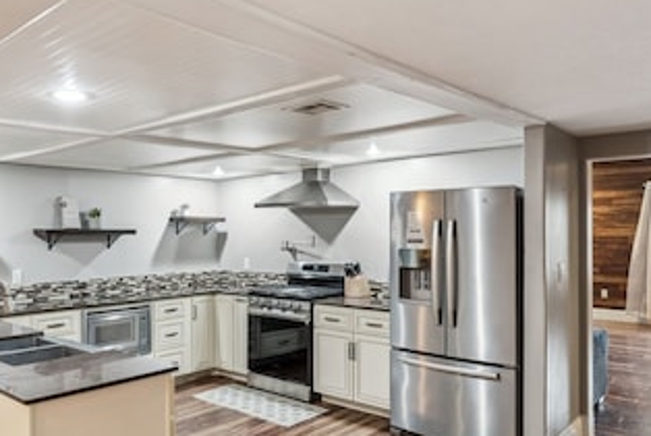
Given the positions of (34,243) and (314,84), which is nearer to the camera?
(314,84)

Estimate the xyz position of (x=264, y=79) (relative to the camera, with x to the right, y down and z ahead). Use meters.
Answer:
(-0.29, -0.63, 2.55)

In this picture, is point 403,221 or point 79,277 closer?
point 403,221

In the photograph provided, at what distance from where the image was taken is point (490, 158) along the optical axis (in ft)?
16.0

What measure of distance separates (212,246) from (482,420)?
13.2ft

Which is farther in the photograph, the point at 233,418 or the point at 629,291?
the point at 629,291

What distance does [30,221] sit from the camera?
16.7ft

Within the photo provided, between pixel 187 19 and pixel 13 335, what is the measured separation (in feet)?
7.96

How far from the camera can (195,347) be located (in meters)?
5.68

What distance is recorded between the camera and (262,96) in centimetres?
281

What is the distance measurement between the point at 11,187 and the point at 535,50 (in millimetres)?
4614

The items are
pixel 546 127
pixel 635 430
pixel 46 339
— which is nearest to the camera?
pixel 46 339

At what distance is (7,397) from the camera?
6.61ft

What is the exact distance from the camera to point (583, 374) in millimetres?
4305

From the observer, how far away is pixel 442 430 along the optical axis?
399 cm

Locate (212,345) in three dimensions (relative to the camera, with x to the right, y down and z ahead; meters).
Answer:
(-1.24, 1.37, 5.84)

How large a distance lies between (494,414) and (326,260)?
8.22 ft

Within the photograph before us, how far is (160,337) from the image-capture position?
5.37 metres

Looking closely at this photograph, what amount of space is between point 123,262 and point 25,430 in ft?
13.5

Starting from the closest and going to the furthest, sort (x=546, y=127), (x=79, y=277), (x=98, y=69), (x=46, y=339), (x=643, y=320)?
(x=98, y=69) < (x=46, y=339) < (x=546, y=127) < (x=79, y=277) < (x=643, y=320)

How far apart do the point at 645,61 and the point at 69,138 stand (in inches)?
133

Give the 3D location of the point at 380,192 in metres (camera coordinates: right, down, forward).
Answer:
(0.50, -0.24, 5.52)

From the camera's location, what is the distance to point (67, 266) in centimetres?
539
